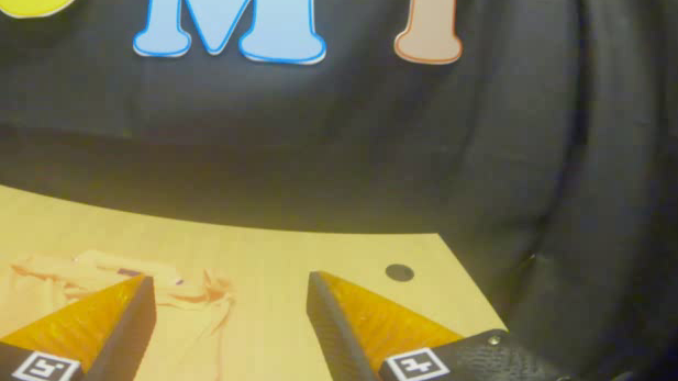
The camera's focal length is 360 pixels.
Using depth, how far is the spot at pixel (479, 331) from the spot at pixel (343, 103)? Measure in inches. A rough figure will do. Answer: approx. 20 in
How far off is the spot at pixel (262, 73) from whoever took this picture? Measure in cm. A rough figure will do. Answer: approx. 57 cm
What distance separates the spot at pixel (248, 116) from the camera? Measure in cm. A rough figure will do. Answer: approx. 60 cm
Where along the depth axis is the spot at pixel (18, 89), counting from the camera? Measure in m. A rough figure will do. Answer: approx. 0.47 m
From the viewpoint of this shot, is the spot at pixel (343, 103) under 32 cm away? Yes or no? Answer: no
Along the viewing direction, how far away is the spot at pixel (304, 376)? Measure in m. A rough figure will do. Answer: approx. 0.38 m
